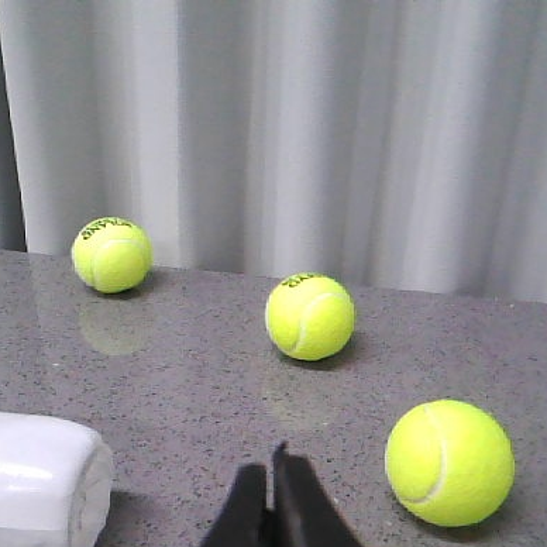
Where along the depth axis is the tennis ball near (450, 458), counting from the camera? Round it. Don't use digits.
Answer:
Fourteen inches.
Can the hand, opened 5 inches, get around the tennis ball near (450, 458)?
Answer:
Yes.
